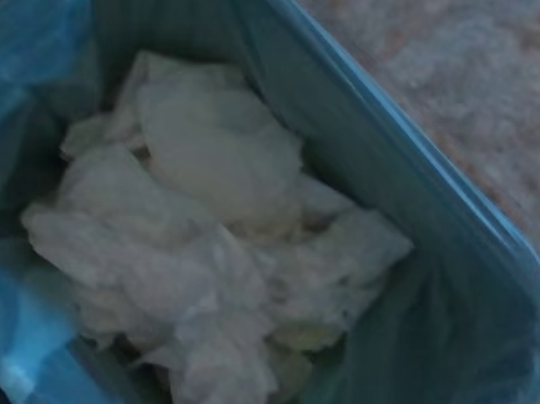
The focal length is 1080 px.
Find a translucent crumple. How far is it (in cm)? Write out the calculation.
Pixel: (203, 250)
Edges: (79, 122), (316, 350)
Span in pixels = sqrt((316 - 79)^2 + (350 - 122)^2) = 329 px
Physical span: about 25.2 cm
Distance from the camera = focal length * physical span / span in pixels = 1080 * 25.2 / 329 = 82.7 cm
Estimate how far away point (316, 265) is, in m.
0.812
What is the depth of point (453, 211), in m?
0.599
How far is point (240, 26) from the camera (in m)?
0.680
